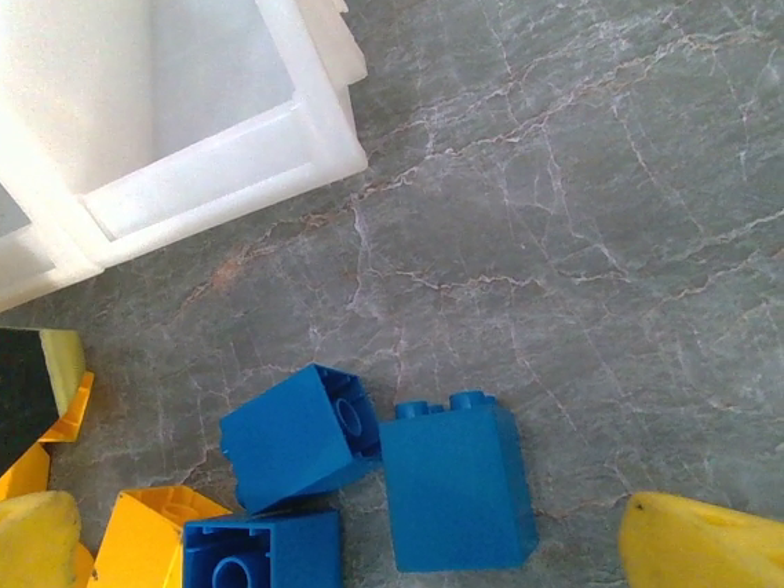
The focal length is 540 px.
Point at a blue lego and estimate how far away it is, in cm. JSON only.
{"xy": [460, 512], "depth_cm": 13.3}
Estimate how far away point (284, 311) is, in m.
0.21
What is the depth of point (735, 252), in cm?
14.6
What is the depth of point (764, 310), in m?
0.14
